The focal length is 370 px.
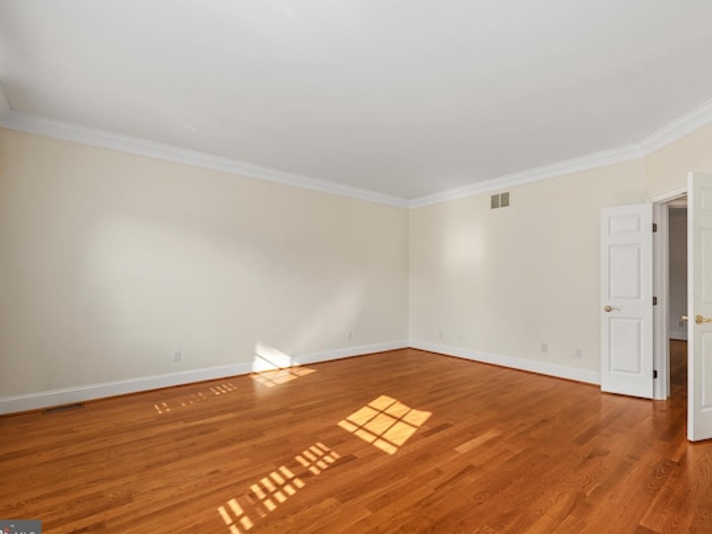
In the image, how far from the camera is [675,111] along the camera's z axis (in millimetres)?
3372

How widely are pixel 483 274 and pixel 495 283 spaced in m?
0.25

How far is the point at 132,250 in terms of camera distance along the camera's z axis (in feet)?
14.2

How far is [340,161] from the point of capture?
497 centimetres

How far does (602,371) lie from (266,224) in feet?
15.5

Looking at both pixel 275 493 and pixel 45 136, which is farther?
pixel 45 136

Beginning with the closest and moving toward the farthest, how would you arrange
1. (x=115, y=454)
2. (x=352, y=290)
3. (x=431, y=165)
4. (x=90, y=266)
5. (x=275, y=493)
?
1. (x=275, y=493)
2. (x=115, y=454)
3. (x=90, y=266)
4. (x=431, y=165)
5. (x=352, y=290)

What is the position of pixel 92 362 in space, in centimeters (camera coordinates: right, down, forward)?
(-282, 103, 409)

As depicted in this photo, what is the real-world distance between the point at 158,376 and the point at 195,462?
211 centimetres

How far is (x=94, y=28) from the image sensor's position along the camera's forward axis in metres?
2.46

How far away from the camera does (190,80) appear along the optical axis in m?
3.06

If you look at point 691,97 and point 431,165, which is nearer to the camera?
point 691,97

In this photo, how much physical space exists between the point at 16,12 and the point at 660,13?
389cm

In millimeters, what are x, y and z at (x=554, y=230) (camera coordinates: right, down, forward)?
(2739, -495, 4955)

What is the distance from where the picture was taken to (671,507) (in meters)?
2.05

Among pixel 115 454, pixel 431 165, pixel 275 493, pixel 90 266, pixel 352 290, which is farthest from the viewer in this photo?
pixel 352 290

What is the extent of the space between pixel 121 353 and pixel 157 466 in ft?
6.72

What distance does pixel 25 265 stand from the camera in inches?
149

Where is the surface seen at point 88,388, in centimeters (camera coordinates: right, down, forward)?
(-284, 130, 406)

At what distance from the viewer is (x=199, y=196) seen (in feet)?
15.8

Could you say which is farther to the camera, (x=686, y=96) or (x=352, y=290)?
(x=352, y=290)

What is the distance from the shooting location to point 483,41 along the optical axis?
2.44 metres

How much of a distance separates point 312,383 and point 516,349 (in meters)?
2.98
